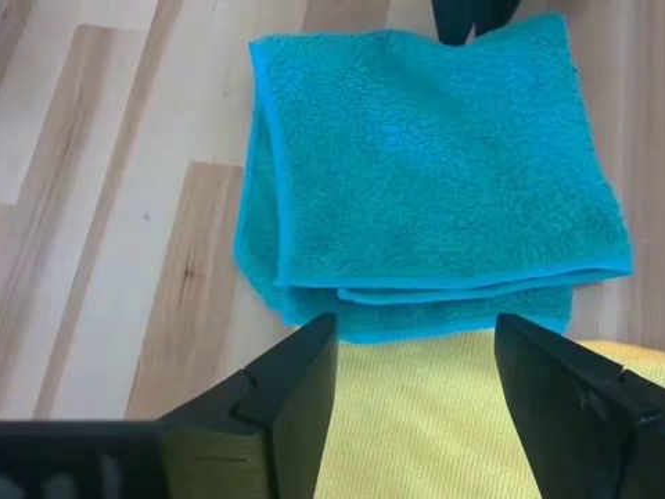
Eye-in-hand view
I'd like the distance from the camera to the point at (56, 391).
[A] 11.0 cm
[B] 22.4 cm
[C] 5.4 cm
=> [B] 22.4 cm
please estimate depth for the point at (650, 476)
[A] 1.5 cm
[B] 5.1 cm
[C] 2.7 cm
[D] 9.5 cm
=> [B] 5.1 cm
Tell me how far into the scene the point at (559, 85) sits, measured from the camera.
[A] 32.3 cm
[B] 20.2 cm
=> [B] 20.2 cm
How far from the camera would you say the point at (563, 289) is?
[A] 19.2 cm
[B] 32.4 cm
=> [A] 19.2 cm
Is the point at (263, 25) at a shallower depth than the point at (631, 172)?
[A] Yes
[B] No
=> [B] No
how far between the point at (559, 85) and the point at (359, 455)
[A] 19.3 cm
[B] 13.5 cm
[C] 39.6 cm
[D] 27.6 cm
=> [A] 19.3 cm
What distance is the point at (359, 455) from the camera at?
[A] 19.7 cm
[B] 34.2 cm
[C] 11.3 cm
=> [A] 19.7 cm
Give the 3D distance separating the point at (563, 289) and the point at (56, 391).
[A] 24.0 cm
[B] 34.3 cm
=> [A] 24.0 cm
